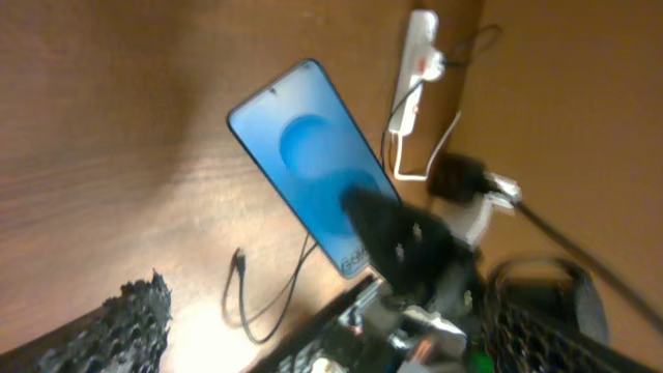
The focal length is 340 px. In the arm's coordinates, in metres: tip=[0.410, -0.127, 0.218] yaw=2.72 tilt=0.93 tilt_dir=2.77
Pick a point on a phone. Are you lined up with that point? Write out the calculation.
Phone: pixel (293, 125)
Spot straight below the gripper: (53, 152)
Error right in the image ≈ 0.105 m
Error up in the image ≈ 0.015 m
Image right, in the arm's axes = (cos(yaw), sin(yaw)) = (cos(2.72), sin(2.72)) = (-0.912, 0.409)
Image up, in the arm's axes = (-sin(yaw), cos(yaw)) = (-0.409, -0.912)
Move = error right × image right + error up × image up = 0.105 × (-0.912, 0.409) + 0.015 × (-0.409, -0.912) = (-0.102, 0.029) m
New position = tip + move = (0.410, -0.127) + (-0.102, 0.029) = (0.308, -0.098) m
Length of the move = √((-0.102)² + 0.029²) = 0.106 m
Lined up (within 0.02 m)? 0.106 ≥ 0.02, so no
